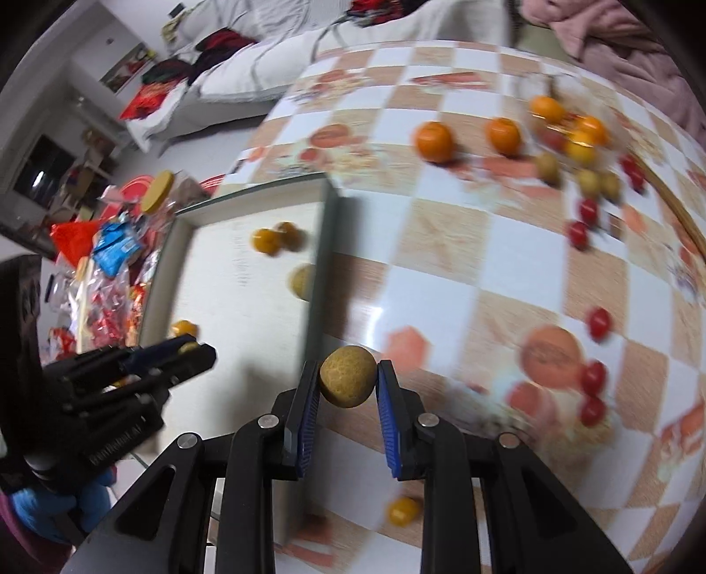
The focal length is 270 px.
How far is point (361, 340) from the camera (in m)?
0.191
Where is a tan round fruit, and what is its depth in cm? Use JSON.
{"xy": [347, 381], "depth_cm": 10.6}
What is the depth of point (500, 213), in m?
0.180
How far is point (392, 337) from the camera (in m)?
0.184
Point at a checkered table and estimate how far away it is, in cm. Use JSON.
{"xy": [463, 247], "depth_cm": 18.3}
